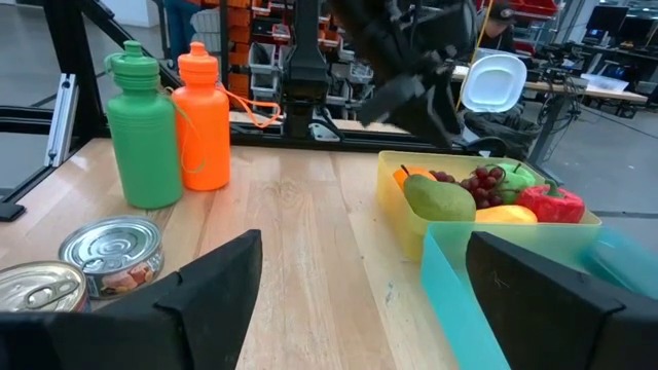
For someone looking through this camera's viewfinder, is the pear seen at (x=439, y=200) on their right or left?
A. left
B. right
-> B
Suppose you stand behind the camera facing the same way. Which shoulder, left or right, is the pear farther from?
A. right
B. left
-> B
